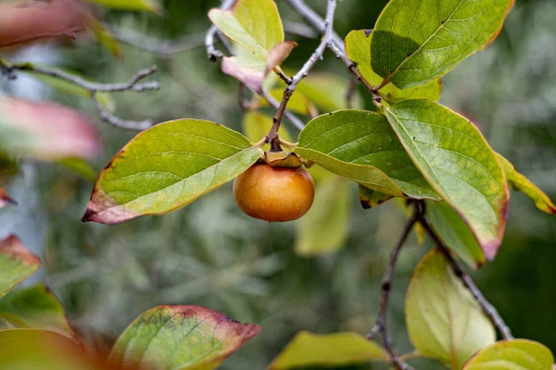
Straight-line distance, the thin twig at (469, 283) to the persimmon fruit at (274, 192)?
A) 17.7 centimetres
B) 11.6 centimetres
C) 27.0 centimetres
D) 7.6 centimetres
A)
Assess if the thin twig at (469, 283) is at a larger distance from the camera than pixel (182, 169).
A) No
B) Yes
B)
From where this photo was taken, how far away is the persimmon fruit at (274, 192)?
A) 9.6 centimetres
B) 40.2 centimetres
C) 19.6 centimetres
B)
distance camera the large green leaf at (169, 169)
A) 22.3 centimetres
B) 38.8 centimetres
B)
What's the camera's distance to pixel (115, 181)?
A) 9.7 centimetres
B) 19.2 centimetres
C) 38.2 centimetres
C)
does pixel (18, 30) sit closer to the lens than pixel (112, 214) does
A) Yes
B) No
A)
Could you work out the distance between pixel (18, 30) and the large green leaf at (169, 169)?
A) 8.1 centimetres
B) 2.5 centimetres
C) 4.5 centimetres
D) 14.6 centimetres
D)
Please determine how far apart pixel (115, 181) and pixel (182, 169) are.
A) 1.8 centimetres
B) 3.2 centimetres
B)
